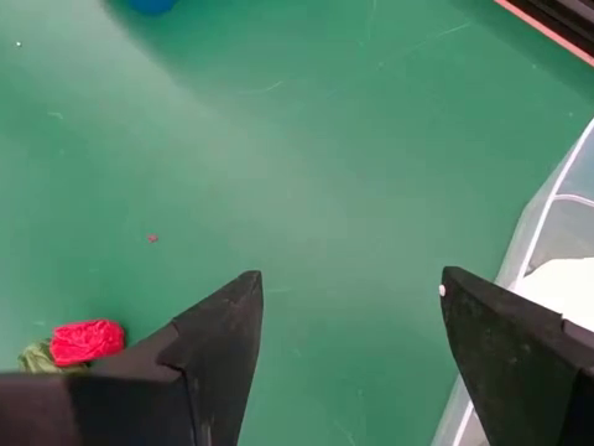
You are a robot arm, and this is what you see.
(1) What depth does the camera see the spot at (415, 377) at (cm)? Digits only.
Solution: 19.9
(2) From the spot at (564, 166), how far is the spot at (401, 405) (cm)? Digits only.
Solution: 13.1
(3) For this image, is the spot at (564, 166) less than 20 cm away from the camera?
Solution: yes
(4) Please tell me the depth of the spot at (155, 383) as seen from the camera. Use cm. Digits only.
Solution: 5.0
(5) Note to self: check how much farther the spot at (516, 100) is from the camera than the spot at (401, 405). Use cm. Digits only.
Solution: 3.0
